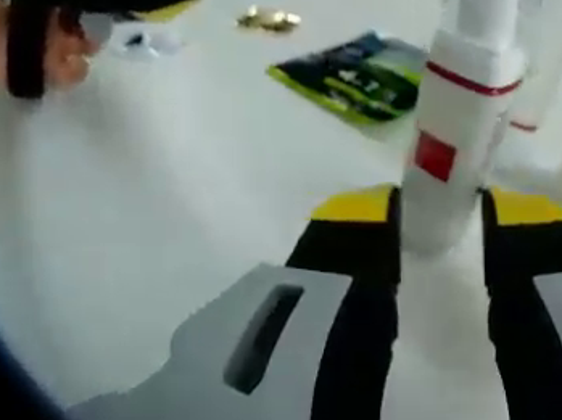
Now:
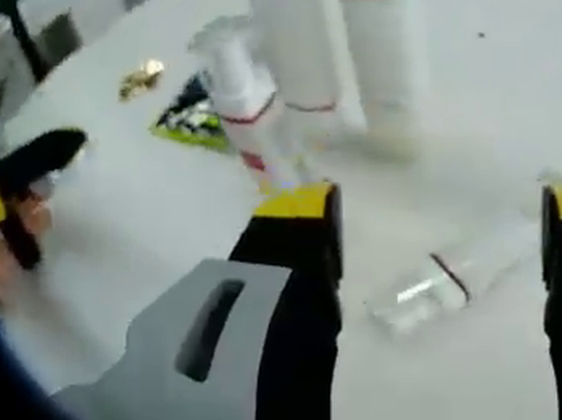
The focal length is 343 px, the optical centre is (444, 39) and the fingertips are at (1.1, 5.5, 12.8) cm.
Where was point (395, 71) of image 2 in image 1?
out of view
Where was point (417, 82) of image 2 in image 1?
out of view
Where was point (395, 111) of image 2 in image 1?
out of view
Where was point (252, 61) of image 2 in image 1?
[517, 14]
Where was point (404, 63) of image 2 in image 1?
out of view
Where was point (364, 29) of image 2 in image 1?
out of view
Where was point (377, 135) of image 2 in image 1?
out of view
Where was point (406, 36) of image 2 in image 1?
out of view
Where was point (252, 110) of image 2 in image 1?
[502, 74]
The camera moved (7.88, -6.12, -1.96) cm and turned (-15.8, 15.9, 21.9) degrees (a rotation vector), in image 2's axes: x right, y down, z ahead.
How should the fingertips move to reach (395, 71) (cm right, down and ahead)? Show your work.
Same point in image 1: out of view, so can't triangulate
Depth ≈ 18.3 cm
Right of the camera = (x − centre x) × depth / focal length = (395 − 444) × 18.3 / 343 = -2.6 cm
Down from the camera = (y − centre y) × depth / focal length = (71 − 39) × 18.3 / 343 = 1.7 cm
Offset = (right, down, depth) − fingertips = (-2.6, 1.7, 18.3) − (1.1, 5.5, 12.8) = (-3.7, -3.8, 5.5) cm
Would the fingertips close on that exact spot? no
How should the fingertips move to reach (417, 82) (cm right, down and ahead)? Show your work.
Same point in image 1: out of view, so can't triangulate
Depth ≈ 19.7 cm
Right of the camera = (x − centre x) × depth / focal length = (417 − 444) × 19.7 / 343 = -1.6 cm
Down from the camera = (y − centre y) × depth / focal length = (82 − 39) × 19.7 / 343 = 2.5 cm
Offset = (right, down, depth) − fingertips = (-1.6, 2.5, 19.7) − (1.1, 5.5, 12.8) = (-2.7, -3.0, 6.9) cm
Would the fingertips close on that exact spot? no
